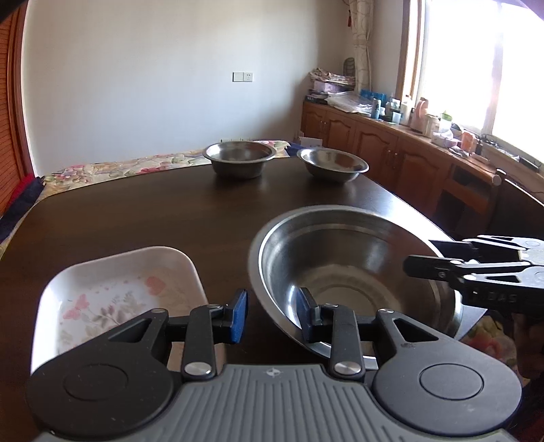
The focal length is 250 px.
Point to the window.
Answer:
[476, 68]

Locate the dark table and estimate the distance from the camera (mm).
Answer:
(135,211), 325 mm

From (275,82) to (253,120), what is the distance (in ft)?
1.33

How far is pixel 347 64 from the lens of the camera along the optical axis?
6.333ft

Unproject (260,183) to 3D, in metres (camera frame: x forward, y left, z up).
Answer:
(0.420, 0.025, 0.089)

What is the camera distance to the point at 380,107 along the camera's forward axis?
1.50 meters

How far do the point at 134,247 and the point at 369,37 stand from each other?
2.31 metres

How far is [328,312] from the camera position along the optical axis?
4.02 inches

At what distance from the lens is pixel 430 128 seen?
1.24m

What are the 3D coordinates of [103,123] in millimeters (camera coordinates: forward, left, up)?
(1524, 1371, 904)

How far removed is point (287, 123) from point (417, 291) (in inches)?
90.16

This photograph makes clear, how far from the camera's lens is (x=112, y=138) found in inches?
64.03

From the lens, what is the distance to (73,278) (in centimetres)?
17.7

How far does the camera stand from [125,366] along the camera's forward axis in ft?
0.18

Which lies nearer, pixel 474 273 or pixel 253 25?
pixel 474 273

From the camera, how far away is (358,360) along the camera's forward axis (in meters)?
0.06

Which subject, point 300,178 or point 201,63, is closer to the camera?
point 300,178

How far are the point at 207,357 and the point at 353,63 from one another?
99.34 inches

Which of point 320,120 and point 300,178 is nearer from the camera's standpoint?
point 300,178
